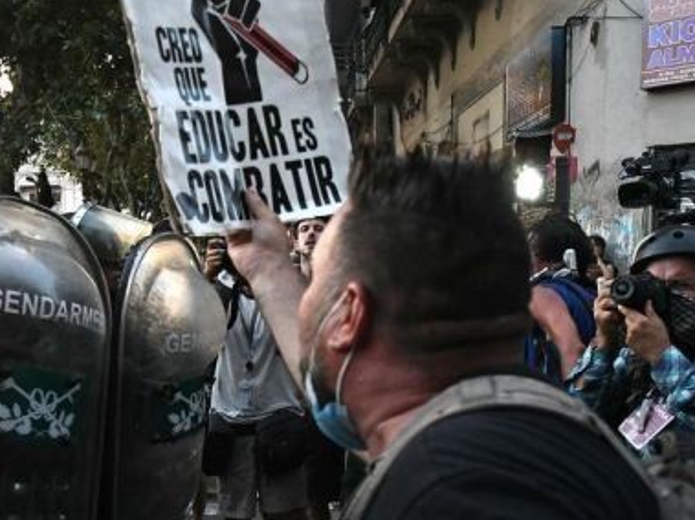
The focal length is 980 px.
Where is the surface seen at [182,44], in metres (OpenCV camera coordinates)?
(-0.49, -0.64, 2.90)

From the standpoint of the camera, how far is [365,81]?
2731 centimetres

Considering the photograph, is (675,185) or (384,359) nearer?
(384,359)

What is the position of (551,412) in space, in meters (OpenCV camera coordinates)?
(0.22, 0.17, 1.10)

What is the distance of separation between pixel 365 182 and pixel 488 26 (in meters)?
15.3

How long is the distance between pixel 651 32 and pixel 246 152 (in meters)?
8.63

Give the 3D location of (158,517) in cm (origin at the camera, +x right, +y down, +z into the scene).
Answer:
(-58, 80, 298)

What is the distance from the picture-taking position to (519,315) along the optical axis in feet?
4.11

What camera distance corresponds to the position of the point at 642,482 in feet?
3.69

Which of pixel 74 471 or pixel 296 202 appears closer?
pixel 74 471

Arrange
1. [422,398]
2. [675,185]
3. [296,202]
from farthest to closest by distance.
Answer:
[675,185], [296,202], [422,398]

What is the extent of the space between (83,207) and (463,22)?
1434 cm

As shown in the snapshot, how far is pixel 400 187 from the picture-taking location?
1265mm

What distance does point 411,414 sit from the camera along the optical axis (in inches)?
48.2

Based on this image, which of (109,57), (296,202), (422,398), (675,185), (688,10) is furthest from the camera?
(109,57)

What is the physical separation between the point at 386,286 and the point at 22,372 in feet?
4.45

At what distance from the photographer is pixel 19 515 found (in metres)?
2.32

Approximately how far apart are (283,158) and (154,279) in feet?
1.74

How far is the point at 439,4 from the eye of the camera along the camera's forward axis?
1708 centimetres

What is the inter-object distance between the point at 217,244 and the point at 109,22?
1146 centimetres

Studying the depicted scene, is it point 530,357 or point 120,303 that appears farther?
point 530,357

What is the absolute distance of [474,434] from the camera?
1.04 meters

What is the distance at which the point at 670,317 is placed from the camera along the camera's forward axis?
120 inches
